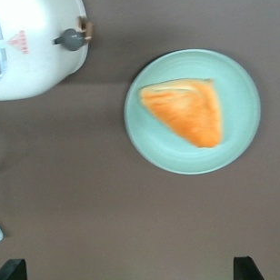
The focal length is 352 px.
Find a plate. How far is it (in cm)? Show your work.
Pixel: (243, 89)
Edge pixels: (123, 111), (260, 111)
Size in pixels = 260 − 123 = 137 px
Actual size ≈ 20.7 cm
Depth = focal length × actual size / size in pixels = 352 × 20.7 / 137 = 53.2 cm
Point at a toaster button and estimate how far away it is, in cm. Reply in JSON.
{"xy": [71, 38], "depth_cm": 38.0}
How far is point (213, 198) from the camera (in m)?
0.610
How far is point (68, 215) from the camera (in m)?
0.639
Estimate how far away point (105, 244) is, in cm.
66.0
